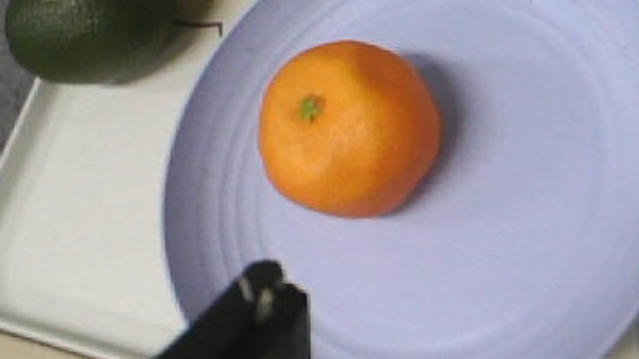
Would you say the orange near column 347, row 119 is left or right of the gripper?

For the orange near column 347, row 119, it's left.

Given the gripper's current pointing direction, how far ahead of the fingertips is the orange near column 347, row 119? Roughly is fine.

Estimated 8 inches.

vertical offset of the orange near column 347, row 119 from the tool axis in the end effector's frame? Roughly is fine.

Move 2 inches down.

